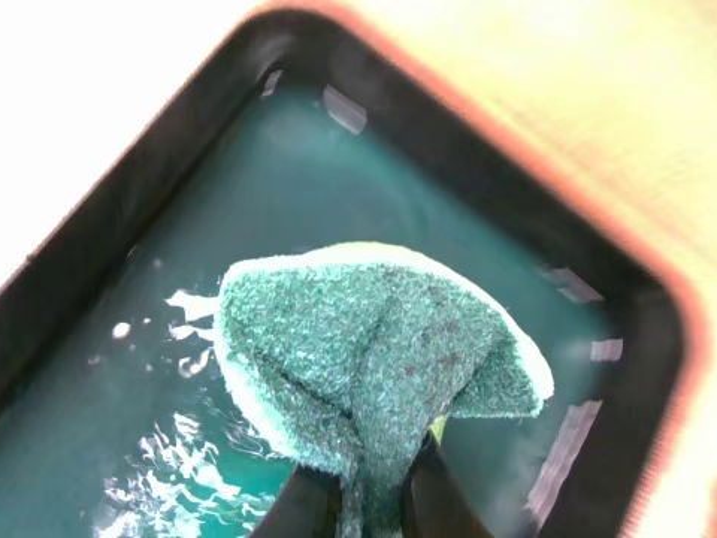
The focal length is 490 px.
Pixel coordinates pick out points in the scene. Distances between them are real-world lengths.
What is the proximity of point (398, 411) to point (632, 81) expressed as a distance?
22.7 cm

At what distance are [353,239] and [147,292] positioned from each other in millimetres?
70

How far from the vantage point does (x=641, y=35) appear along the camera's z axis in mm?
235

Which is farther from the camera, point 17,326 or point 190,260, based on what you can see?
point 190,260

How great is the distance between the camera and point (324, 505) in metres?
0.06

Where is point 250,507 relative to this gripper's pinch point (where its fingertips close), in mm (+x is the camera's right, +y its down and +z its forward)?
(-37, 41, 58)

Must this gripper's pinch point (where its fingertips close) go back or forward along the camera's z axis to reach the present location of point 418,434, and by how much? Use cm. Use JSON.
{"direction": "back", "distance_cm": 1.8}

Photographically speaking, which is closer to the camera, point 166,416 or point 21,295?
point 21,295

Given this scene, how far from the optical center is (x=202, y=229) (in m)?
0.16

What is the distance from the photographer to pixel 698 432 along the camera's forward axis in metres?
0.21

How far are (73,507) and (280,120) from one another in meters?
0.14

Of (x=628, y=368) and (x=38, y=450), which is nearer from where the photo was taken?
(x=38, y=450)

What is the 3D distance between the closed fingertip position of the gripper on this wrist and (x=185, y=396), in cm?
8.1

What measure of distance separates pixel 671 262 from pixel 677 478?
0.312 feet

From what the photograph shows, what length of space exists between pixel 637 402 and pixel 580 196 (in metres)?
0.09

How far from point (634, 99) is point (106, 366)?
24.9 centimetres

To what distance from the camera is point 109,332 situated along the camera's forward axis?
15.0 cm

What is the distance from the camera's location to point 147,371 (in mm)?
151

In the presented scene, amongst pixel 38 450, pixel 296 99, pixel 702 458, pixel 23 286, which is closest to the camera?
pixel 23 286

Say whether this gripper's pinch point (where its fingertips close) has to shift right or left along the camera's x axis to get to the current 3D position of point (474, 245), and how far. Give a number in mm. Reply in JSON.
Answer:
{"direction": "right", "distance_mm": 42}

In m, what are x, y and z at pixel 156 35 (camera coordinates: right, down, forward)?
(-0.071, -0.082, 0.172)

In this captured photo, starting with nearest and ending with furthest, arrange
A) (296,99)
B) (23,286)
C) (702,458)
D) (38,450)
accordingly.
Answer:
1. (23,286)
2. (38,450)
3. (296,99)
4. (702,458)

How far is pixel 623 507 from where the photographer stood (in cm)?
15.1

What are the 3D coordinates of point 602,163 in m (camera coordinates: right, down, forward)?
(0.111, -0.048, 0.216)

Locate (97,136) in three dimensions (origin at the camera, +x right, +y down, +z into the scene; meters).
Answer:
(-0.086, -0.043, 0.162)

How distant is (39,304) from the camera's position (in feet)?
0.42

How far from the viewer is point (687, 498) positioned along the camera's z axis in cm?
20.0
